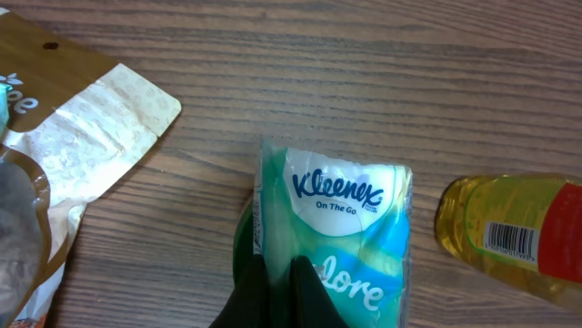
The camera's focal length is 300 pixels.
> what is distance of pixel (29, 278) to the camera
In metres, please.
0.148
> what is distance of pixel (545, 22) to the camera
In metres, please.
0.227
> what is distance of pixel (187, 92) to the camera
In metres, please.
0.190
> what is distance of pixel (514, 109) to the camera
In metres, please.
0.220
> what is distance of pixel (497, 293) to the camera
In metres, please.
0.211
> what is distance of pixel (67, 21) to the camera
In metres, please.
0.183
